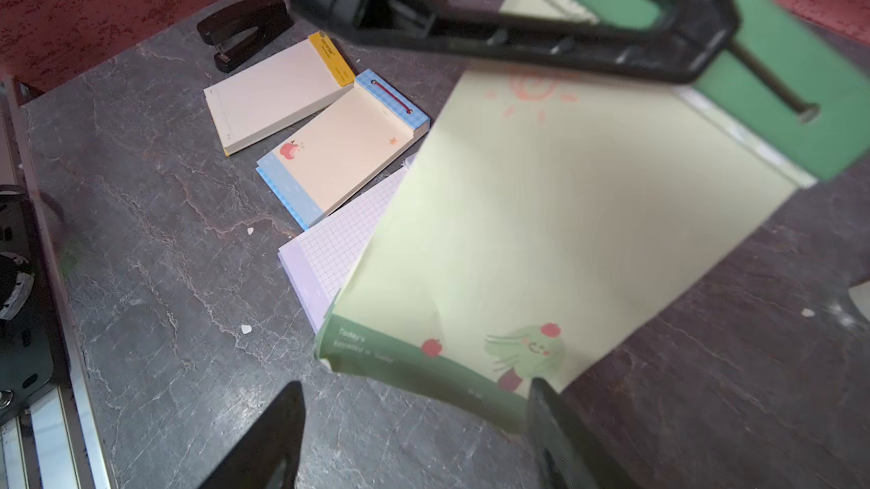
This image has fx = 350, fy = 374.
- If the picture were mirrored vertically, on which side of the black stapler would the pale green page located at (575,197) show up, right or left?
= right
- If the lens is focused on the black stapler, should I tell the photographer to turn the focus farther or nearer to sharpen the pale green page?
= nearer
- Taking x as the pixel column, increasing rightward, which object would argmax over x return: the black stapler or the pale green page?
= the pale green page
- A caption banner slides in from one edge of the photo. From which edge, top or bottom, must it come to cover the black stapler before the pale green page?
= top
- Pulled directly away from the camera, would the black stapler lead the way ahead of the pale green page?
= yes
